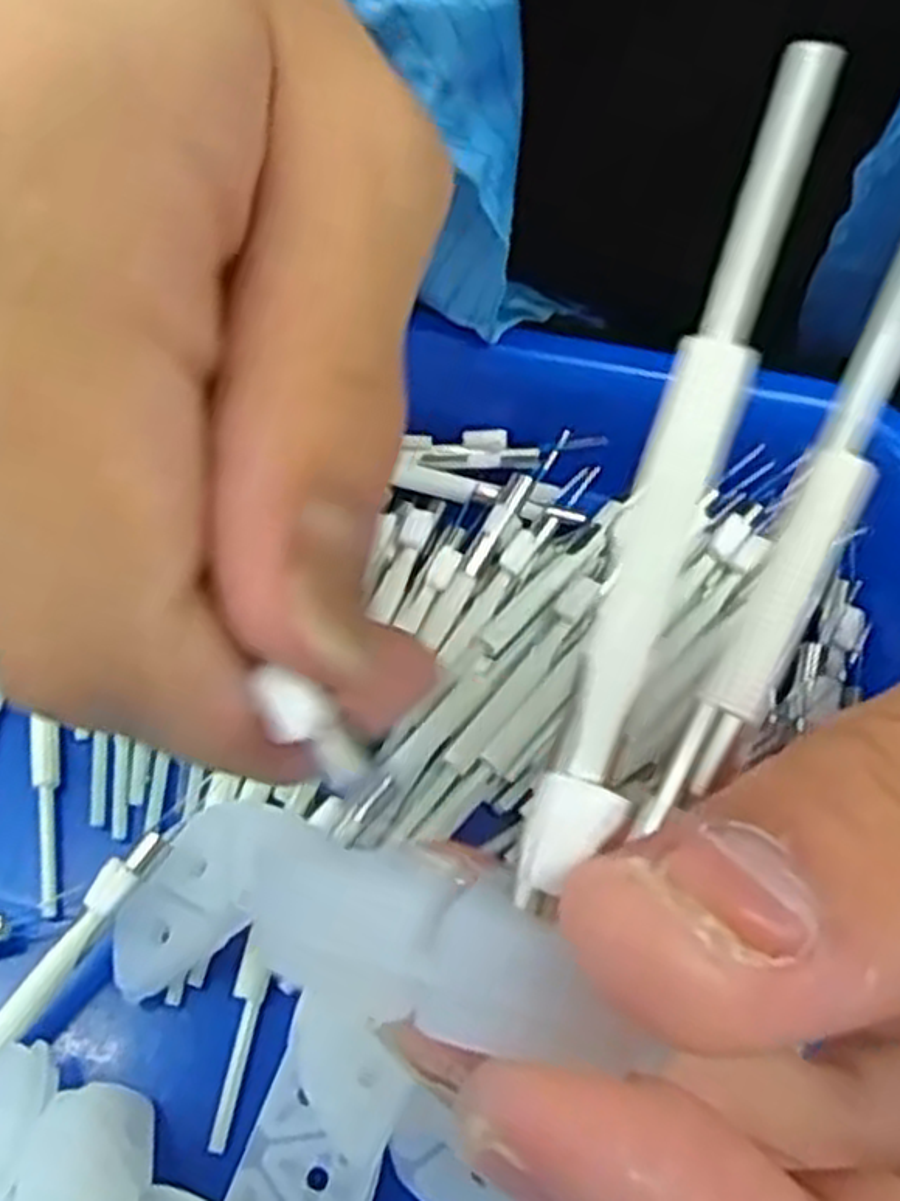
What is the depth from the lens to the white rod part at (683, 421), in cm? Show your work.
Opposite edges: (820, 43), (547, 903)
Physical size across the line of sight: about 6.7 cm
Size in the image = sqrt((820 - 547)^2 + (903 - 43)^2) = 902 px
Focal length: about 1090 px
Distance from the camera = focal length * physical size / size in the image = 1090 * 6.7 / 902 = 8.1 cm
